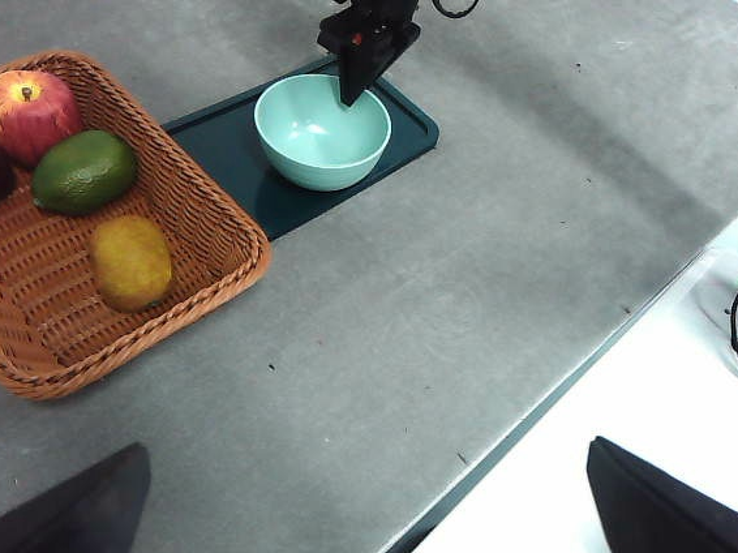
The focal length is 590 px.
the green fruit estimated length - 82 mm
